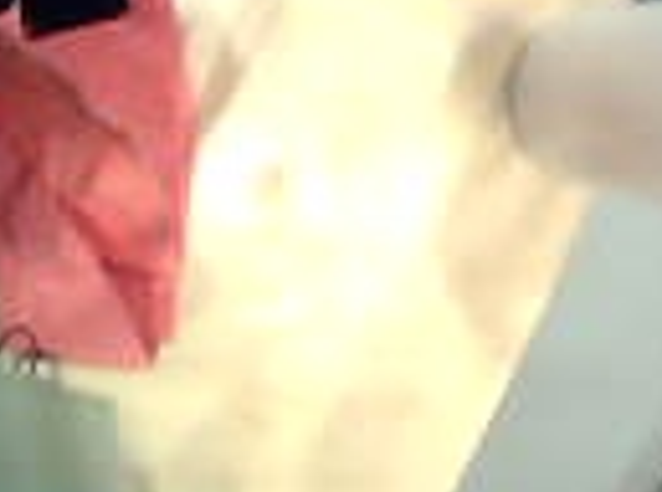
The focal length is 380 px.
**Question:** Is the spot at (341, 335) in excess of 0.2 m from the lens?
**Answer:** yep

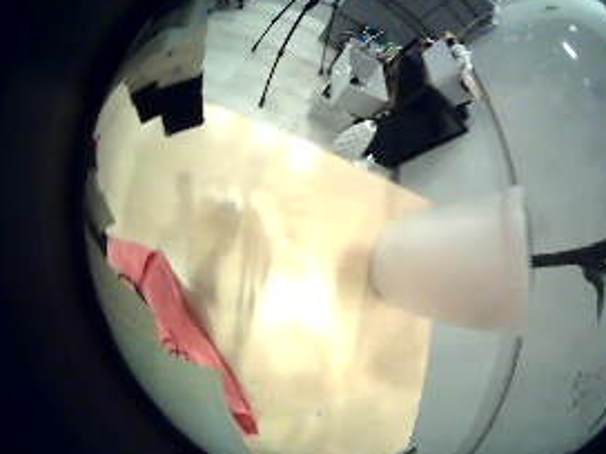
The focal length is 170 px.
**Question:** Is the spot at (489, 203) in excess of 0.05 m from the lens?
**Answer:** yep

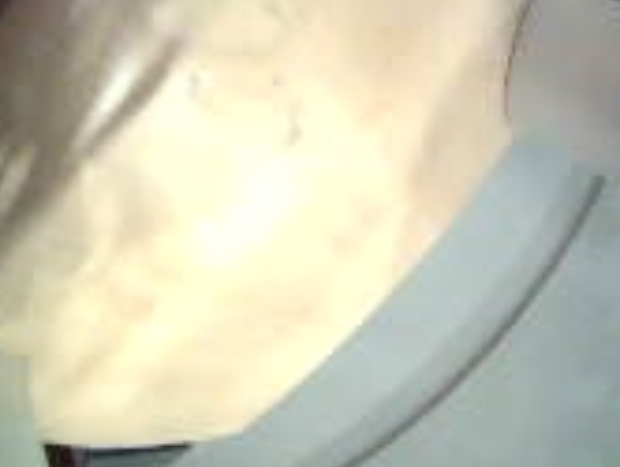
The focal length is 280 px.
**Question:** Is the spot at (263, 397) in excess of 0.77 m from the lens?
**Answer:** nope

